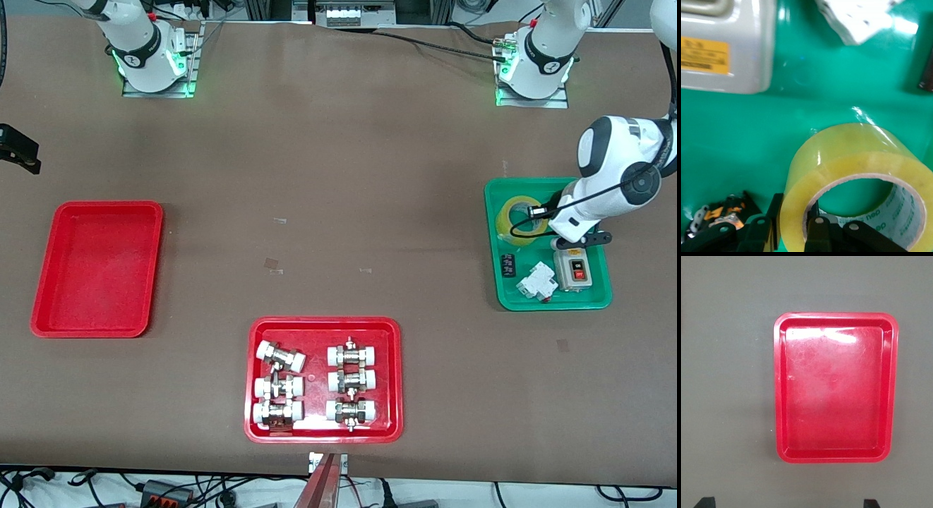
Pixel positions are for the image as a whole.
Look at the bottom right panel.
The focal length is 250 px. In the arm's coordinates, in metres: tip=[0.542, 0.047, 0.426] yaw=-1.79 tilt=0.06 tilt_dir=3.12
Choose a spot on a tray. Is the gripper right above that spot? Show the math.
Tray: at (780, 386)
Going straight down, the gripper lands at: (800, 407)
Offset right in the image ≈ -0.042 m
Offset up in the image ≈ 0.050 m
Image right, in the arm's axes = (cos(yaw), sin(yaw)) = (cos(-1.79), sin(-1.79)) = (-0.217, -0.976)
Image up, in the arm's axes = (-sin(yaw), cos(yaw)) = (0.976, -0.217)
Move = offset right · image right + offset up · image up = -0.042 · (-0.217, -0.976) + 0.050 · (0.976, -0.217) = (0.058, 0.030) m
New position = tip + move = (0.542, 0.047) + (0.058, 0.030) = (0.600, 0.077) m
Distance to move = √(0.058² + 0.030²) = 0.065 m
Lined up (within 0.02 m)? 0.065 ≥ 0.02, so no
